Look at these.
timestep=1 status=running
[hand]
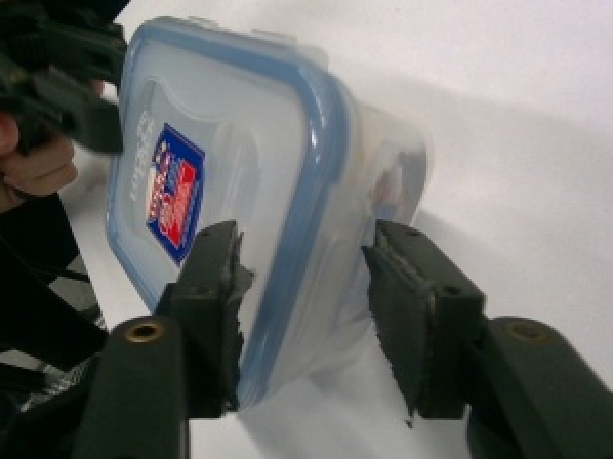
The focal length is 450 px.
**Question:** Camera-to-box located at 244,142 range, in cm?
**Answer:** 11.4

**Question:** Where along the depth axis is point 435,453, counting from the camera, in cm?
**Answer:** 12.3

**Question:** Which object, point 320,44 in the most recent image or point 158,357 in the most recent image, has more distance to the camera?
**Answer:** point 320,44 in the most recent image

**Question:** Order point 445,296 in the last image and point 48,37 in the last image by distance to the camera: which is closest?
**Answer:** point 445,296 in the last image

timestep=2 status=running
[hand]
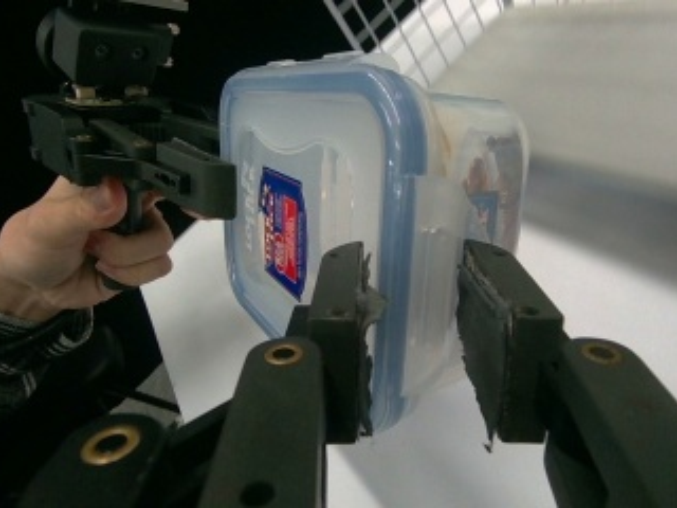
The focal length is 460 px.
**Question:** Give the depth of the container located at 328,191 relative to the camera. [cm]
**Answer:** 12.6

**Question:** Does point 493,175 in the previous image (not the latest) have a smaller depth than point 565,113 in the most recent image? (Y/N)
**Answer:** Y

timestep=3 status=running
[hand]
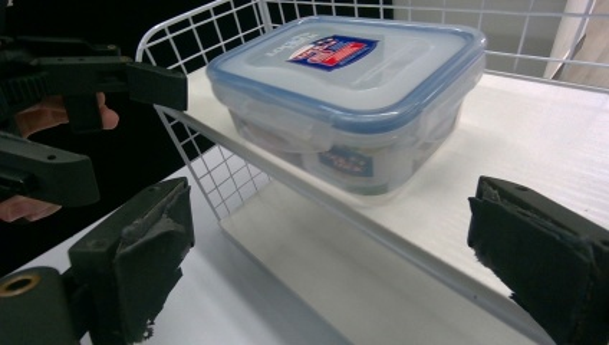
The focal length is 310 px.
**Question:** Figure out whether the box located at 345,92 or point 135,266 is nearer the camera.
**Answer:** point 135,266

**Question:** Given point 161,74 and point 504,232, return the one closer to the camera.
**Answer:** point 504,232

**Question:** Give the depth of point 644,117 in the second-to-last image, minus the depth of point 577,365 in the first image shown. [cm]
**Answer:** 19.0

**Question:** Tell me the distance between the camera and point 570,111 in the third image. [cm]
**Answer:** 17.1

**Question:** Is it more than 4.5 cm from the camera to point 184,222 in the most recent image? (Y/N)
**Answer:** Y

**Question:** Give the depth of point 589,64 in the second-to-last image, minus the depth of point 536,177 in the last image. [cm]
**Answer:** 16.4

